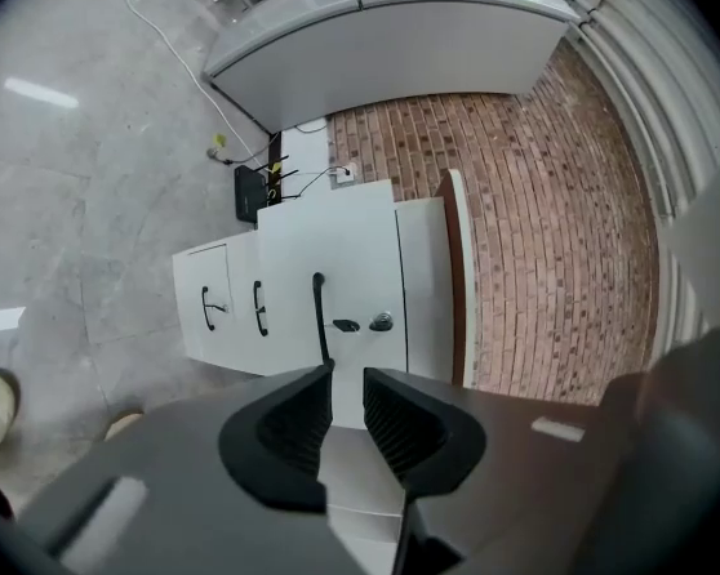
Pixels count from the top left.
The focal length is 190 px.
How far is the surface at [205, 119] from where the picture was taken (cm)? 49.8 cm.
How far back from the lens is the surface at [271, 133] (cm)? 93.2 cm.
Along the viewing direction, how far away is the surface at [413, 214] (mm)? 301 mm.
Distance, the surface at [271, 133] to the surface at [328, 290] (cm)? 130.2 cm.
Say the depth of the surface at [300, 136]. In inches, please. 36.5 in.
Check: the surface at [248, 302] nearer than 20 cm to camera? No.
